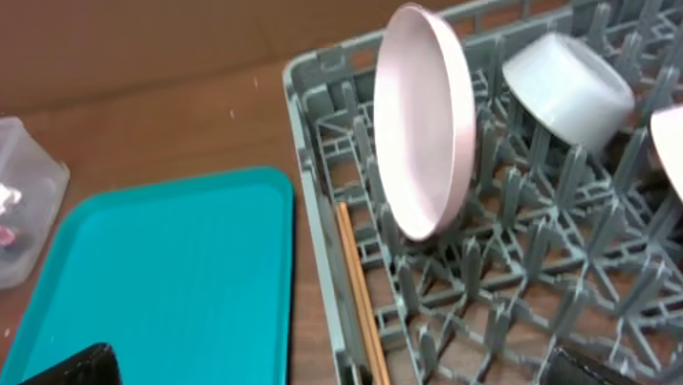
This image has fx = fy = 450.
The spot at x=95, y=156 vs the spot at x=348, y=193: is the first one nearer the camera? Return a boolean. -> False
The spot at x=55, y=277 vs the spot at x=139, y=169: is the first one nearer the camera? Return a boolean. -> True
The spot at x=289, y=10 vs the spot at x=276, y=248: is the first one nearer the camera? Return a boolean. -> False
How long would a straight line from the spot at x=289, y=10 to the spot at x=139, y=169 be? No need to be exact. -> Around 29 centimeters.
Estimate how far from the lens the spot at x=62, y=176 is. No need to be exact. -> Around 60 centimeters.
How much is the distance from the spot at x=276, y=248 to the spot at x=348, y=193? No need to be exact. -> Around 10 centimeters.
